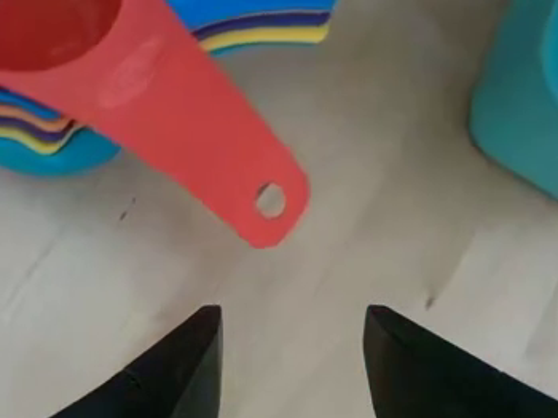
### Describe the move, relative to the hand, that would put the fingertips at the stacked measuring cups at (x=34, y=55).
7.3 centimeters to the left, 5.4 centimeters up, 6.5 centimeters forward.

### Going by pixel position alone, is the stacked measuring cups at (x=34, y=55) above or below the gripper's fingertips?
Above.

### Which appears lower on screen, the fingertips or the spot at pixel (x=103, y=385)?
The spot at pixel (x=103, y=385).

